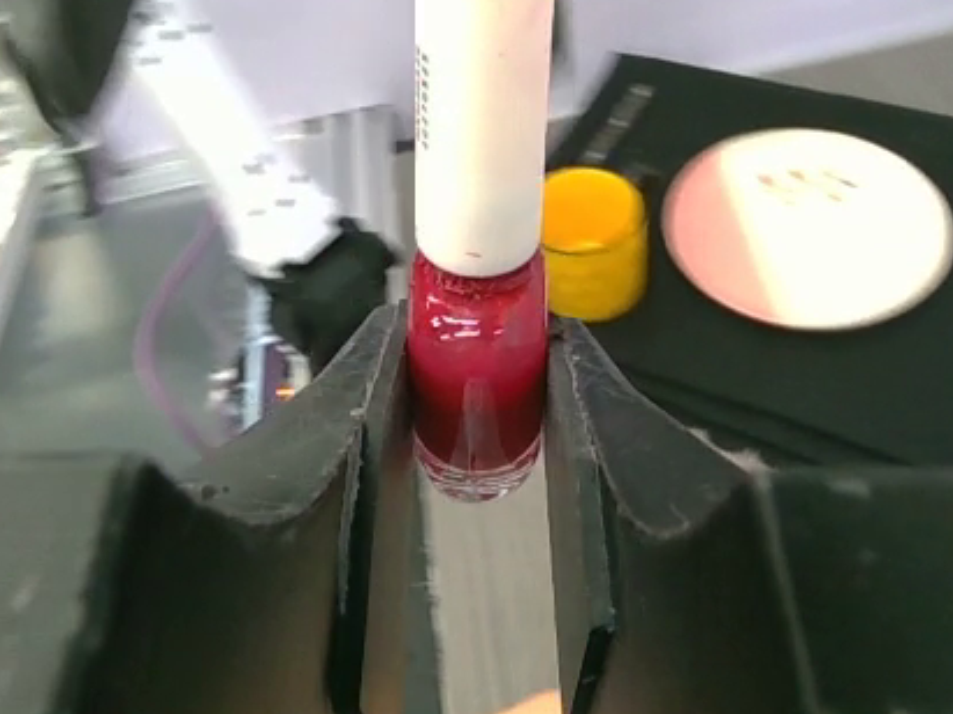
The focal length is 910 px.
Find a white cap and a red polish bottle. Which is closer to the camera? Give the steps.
White cap: pixel (483, 86), depth ≈ 9.9 cm
Red polish bottle: pixel (476, 365), depth ≈ 12.1 cm
Depths: 9.9 < 12.1
Closer: white cap
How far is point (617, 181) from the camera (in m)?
0.667
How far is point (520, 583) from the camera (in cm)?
56.6
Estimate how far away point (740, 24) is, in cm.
90.7
